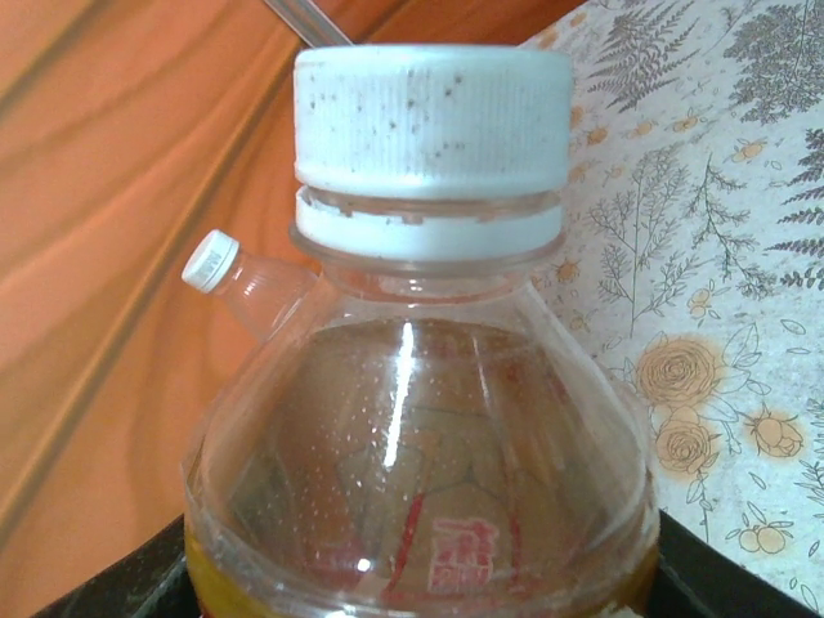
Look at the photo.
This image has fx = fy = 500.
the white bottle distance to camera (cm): 32.9
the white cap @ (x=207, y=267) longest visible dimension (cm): 3.8
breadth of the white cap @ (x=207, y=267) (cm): 2.5
